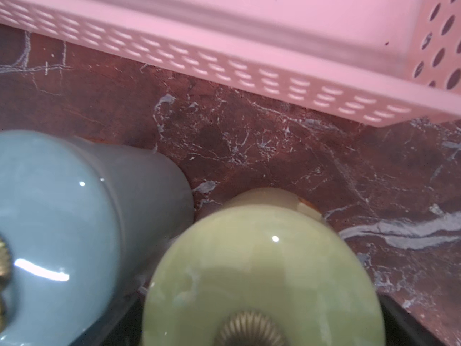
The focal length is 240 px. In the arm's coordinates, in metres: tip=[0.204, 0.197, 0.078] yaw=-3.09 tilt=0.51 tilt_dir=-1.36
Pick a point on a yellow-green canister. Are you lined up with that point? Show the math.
Yellow-green canister: pixel (262, 256)
Going straight down, the gripper lands at: (255, 307)
Error right in the image ≈ 0.004 m
Error up in the image ≈ 0.026 m
Image right, in the arm's axes = (cos(yaw), sin(yaw)) = (cos(-3.09), sin(-3.09)) = (-0.999, -0.052)
Image up, in the arm's axes = (-sin(yaw), cos(yaw)) = (0.052, -0.999)
Move = error right × image right + error up × image up = 0.004 × (-0.999, -0.052) + 0.026 × (0.052, -0.999) = (-0.003, -0.026) m
Goal = tip + move = (0.204, 0.197) + (-0.003, -0.026) = (0.201, 0.171) m
Length of the move = √((-0.003)² + (-0.026)²) = 0.026 m
Lined up (within 0.02 m)? 0.026 ≥ 0.02, so no
